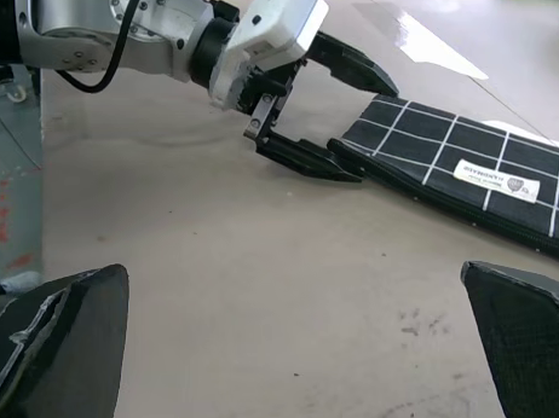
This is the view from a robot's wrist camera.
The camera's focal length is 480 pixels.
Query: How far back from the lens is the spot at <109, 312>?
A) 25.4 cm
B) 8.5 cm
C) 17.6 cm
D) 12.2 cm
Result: B
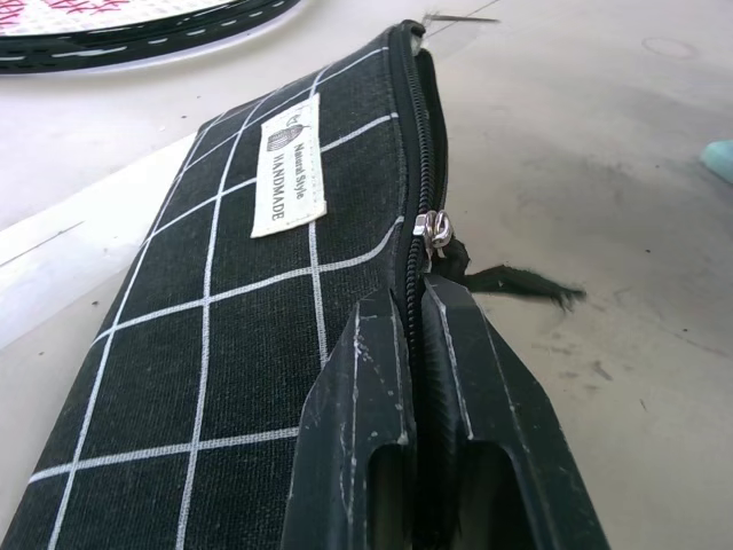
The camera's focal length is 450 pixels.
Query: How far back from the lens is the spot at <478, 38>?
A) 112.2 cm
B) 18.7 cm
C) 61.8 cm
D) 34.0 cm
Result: D
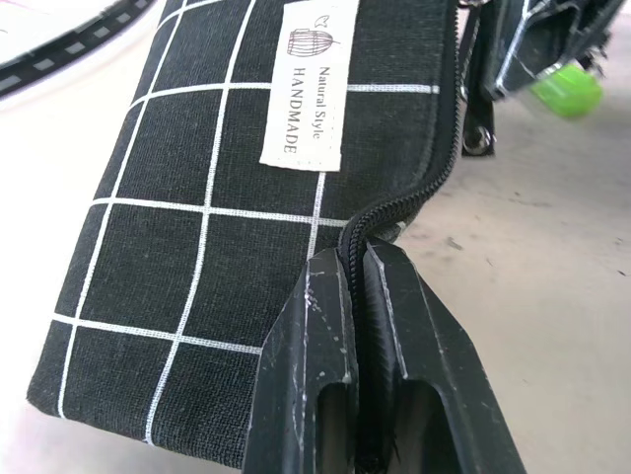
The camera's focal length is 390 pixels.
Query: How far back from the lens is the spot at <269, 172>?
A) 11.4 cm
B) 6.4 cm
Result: A
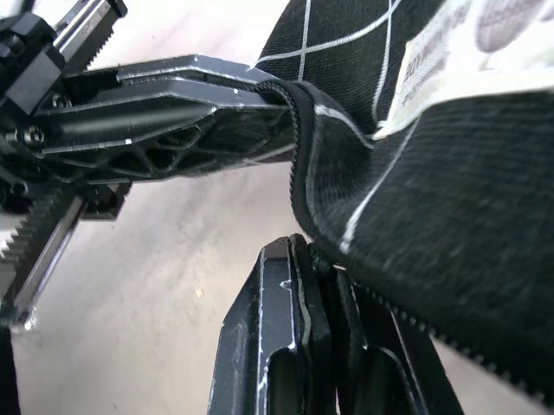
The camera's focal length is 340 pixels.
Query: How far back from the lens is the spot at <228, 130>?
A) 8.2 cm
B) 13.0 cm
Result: A
